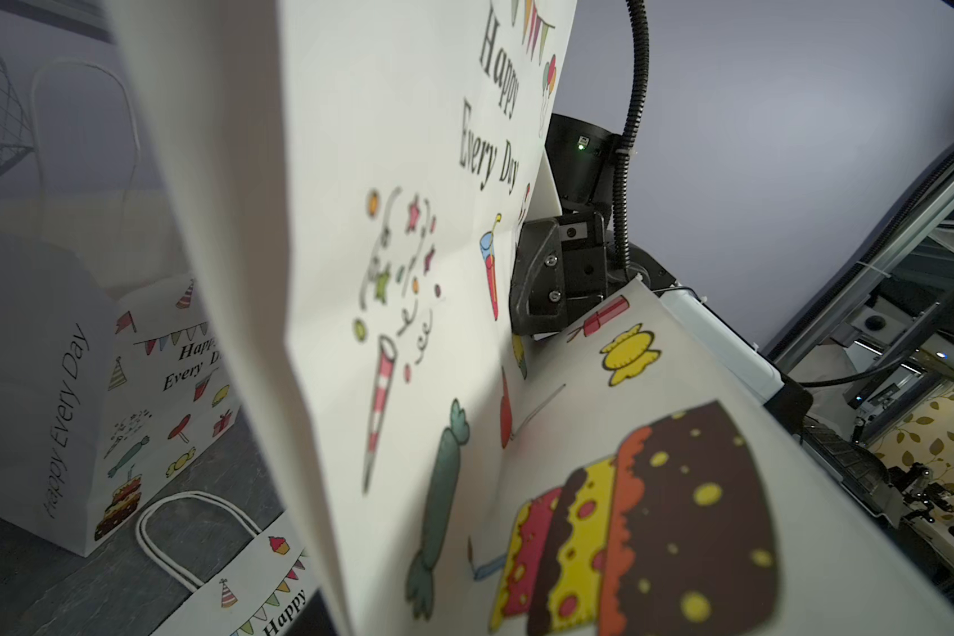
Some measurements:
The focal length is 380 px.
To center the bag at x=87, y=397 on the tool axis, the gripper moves 11.9 in left and 3.5 in down.
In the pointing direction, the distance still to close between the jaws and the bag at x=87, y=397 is 7.2 in.
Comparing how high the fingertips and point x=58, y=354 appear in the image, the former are lower.
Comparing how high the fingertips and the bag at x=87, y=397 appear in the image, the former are lower.
